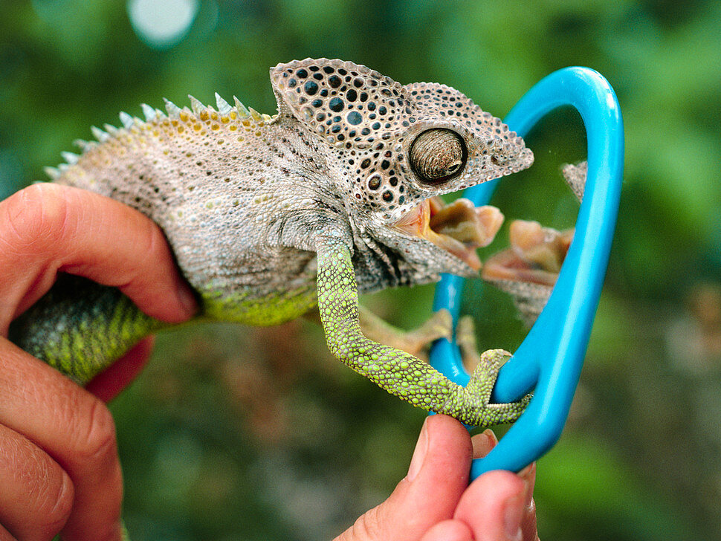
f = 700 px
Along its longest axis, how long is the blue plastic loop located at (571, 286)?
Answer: 10.0 cm.
